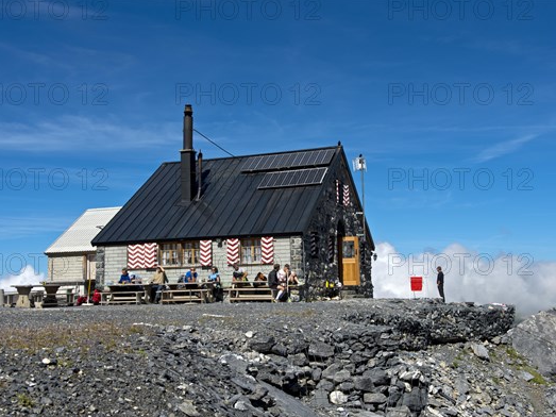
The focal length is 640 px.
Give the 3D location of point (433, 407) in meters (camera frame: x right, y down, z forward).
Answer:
(3.64, 4.68, 15.09)

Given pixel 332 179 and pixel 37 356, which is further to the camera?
pixel 332 179

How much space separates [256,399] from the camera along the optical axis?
433 inches

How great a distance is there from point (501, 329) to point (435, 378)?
906 cm

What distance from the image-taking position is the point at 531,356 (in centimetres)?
2281

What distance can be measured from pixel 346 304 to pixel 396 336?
4622 mm

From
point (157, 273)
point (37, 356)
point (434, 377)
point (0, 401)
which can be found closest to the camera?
point (0, 401)

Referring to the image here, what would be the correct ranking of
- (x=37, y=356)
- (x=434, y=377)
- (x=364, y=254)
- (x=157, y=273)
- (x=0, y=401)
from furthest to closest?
(x=364, y=254) → (x=157, y=273) → (x=434, y=377) → (x=37, y=356) → (x=0, y=401)

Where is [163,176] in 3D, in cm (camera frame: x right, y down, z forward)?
(-626, -177, 3508)

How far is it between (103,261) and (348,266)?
1162 centimetres

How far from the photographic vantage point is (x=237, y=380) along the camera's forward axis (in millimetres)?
11465

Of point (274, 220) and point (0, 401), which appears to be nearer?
point (0, 401)

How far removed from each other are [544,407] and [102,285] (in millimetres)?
19842

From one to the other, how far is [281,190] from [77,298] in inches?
440

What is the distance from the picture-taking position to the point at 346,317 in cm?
1747

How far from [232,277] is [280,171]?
6469 mm

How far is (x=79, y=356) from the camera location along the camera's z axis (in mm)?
10385

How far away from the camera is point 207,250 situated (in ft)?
93.3

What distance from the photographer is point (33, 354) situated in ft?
33.6

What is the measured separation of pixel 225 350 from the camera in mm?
13200

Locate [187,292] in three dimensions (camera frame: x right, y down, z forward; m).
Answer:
(-3.61, 3.33, 25.70)

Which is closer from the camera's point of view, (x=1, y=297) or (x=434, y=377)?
(x=434, y=377)

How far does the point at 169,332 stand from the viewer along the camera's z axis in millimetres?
13422
